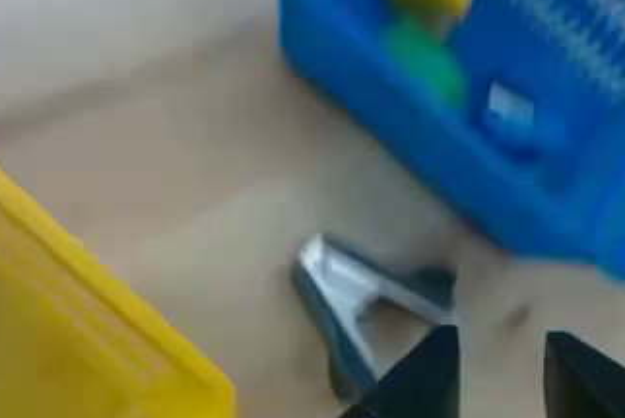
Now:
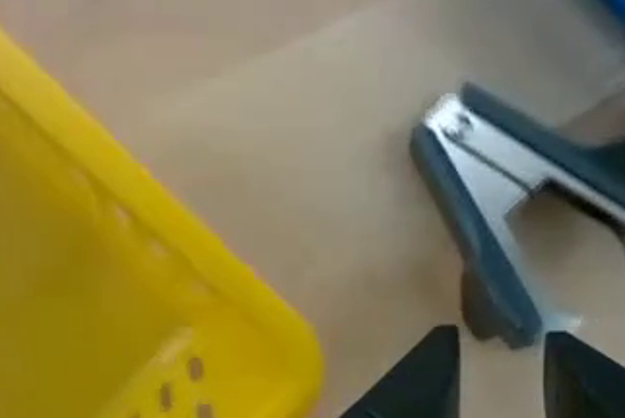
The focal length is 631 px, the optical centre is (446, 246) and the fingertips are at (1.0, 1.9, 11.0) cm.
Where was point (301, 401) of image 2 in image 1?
out of view
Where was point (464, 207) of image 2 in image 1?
[326, 313]
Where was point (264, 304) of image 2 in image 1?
[204, 372]
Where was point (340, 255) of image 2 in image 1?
[243, 352]
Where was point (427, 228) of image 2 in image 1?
[302, 330]
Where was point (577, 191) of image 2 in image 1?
[398, 300]
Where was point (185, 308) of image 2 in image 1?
[134, 389]
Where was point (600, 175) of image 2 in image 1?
[413, 288]
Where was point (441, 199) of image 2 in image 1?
[310, 309]
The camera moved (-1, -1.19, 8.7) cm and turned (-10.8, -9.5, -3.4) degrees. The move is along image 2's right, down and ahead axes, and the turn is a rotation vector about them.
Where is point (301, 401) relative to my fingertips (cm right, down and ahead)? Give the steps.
Match in image 1: out of view, so can't triangulate
Depth by eye: about 9.8 cm
Right of the camera = (x - centre x) * depth / focal length = (301 - 446) * 9.8 / 631 = -2.3 cm
Down from the camera = (y - centre y) * depth / focal length = (401 - 246) * 9.8 / 631 = 2.4 cm
Offset = (right, down, depth) - fingertips = (-2.3, 2.4, 9.8) - (1.0, 1.9, 11.0) = (-3.3, 0.5, -1.2) cm
Between the fingers? maybe
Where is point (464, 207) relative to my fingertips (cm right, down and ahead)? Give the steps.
Match in image 1: (326, 313)
Lens distortion: small
With the camera's turn undone = (326, 313) rotated by (10.8, 9.5, 3.4) degrees = (432, 189)
Disparity in x = 432 - 464 = -32 px
Pixels from centre = 432 - 446 = -14 px
Depth = (focal length * move right - pixels from centre * move ahead) / disparity = (631 * (-1) - (-14) * 8.7) / (-32) = (-631 - (-121.8)) / (-32) = -509.2 / (-32) = 15.9 cm
Right of the camera = (x - centre x) * depth / focal length = (464 - 446) * 15.9 / 631 = 0.5 cm
Down from the camera = (y - centre y) * depth / focal length = (207 - 246) * 15.9 / 631 = -1.0 cm
Offset = (right, down, depth) - fingertips = (0.5, -1.0, 15.9) - (1.0, 1.9, 11.0) = (-0.5, -2.9, 4.9) cm
Between the fingers? no
